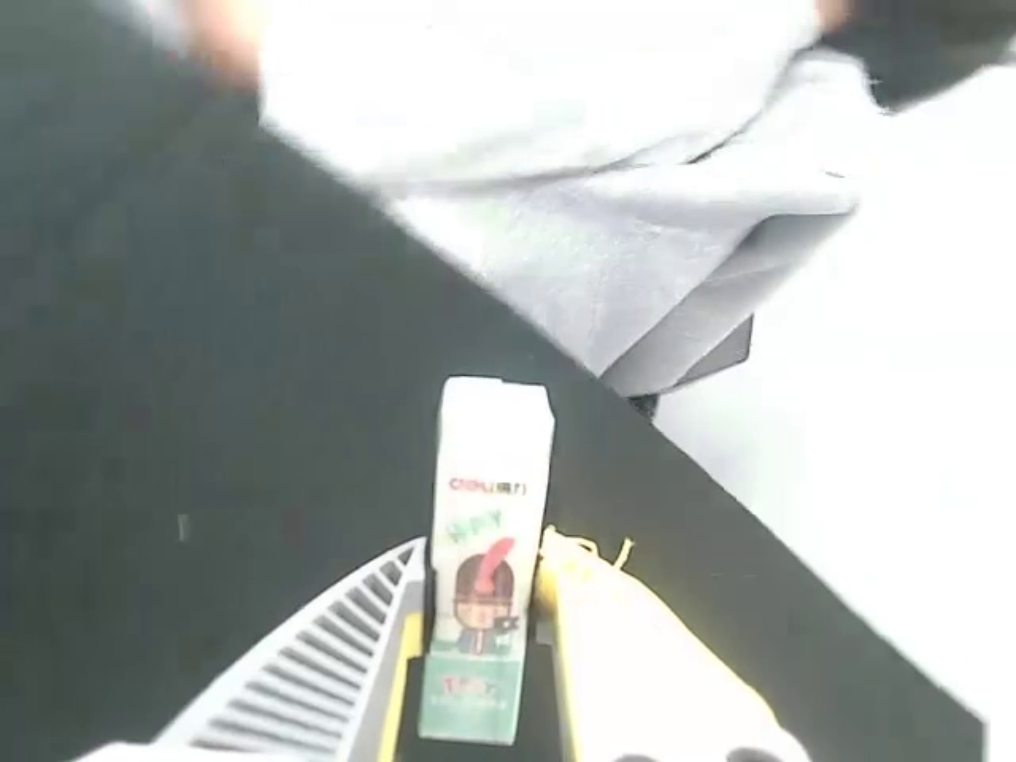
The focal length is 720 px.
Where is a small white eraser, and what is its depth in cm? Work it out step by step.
Position in the image: (489, 508)
Endpoints: (426, 555), (536, 566)
Apparent span = √((536 - 426)² + (566 - 555)²) = 111 px
Actual span ≈ 1.7 cm
Depth = focal length · actual span / apparent span = 720 · 1.7 / 111 = 11.0 cm
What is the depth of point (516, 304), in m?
0.493
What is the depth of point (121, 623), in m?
0.278
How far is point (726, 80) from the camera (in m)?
0.452
